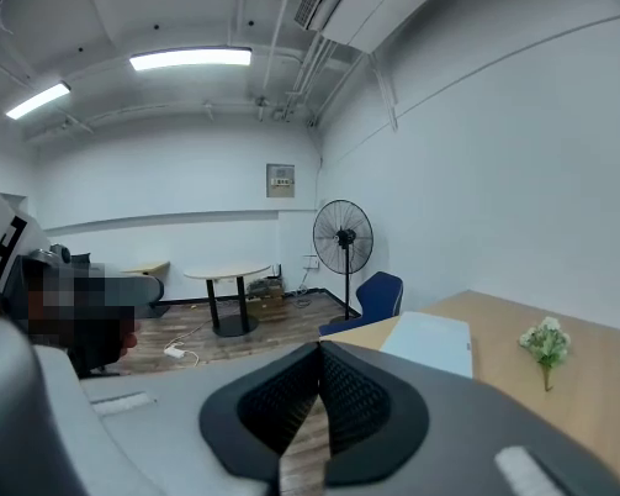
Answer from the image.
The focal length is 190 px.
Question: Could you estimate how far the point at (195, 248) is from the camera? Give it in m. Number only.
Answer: 2.63

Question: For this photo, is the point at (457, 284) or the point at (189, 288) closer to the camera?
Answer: point at (457, 284)

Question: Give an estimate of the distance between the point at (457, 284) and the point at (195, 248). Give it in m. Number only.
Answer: 3.16

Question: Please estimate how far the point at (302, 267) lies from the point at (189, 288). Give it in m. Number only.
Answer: 1.87

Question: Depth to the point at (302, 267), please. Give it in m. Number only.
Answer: 3.13

